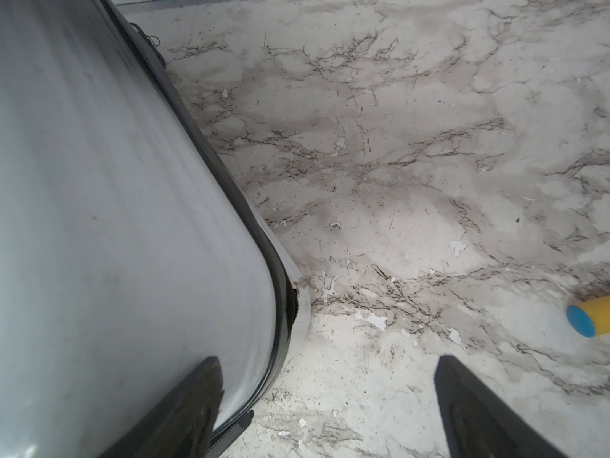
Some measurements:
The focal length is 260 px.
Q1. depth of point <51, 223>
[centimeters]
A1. 7.6 cm.

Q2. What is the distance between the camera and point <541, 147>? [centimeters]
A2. 23.9 cm.

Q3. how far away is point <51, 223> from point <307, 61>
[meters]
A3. 0.326 m.

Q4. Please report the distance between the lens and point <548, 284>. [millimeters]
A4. 220 mm.

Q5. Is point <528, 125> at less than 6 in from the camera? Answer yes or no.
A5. No.

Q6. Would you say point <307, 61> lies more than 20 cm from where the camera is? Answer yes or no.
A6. Yes.

